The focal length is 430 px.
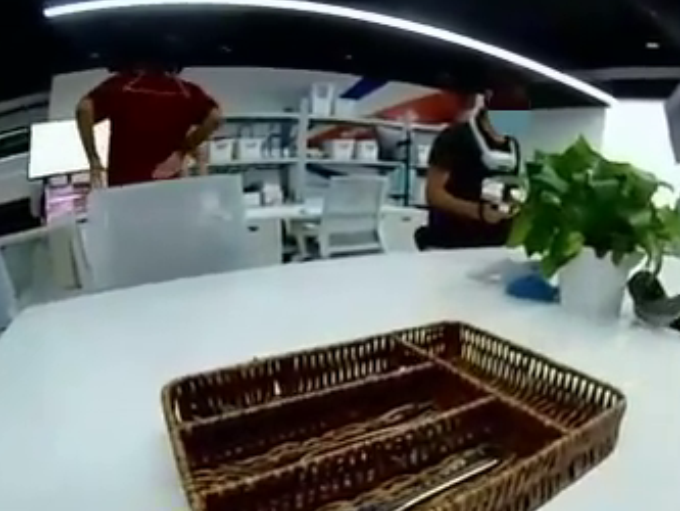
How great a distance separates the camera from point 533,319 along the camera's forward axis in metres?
0.67

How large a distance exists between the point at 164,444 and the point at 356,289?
57.7cm

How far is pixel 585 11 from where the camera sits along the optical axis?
9.031 ft

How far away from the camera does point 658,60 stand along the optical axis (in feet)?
10.69

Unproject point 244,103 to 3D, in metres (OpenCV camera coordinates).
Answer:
(-1.072, -1.656, 4.402)

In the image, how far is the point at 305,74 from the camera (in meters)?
4.56

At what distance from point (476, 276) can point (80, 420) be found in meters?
0.86

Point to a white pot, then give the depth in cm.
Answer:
(591,287), 67.5 cm

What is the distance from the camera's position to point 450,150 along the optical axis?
5.383 ft

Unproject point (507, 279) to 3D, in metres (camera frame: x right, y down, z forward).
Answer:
(0.362, 0.045, 0.889)

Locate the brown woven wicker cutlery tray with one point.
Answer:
(548, 420)

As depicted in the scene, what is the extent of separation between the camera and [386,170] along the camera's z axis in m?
4.46

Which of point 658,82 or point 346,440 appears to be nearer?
point 346,440

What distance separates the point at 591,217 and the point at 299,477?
2.004 feet

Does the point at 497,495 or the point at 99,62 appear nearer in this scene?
the point at 497,495

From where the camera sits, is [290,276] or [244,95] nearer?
[290,276]

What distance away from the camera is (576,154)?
0.70m

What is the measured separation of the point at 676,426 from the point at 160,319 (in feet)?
2.55

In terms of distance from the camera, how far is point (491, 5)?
9.900ft
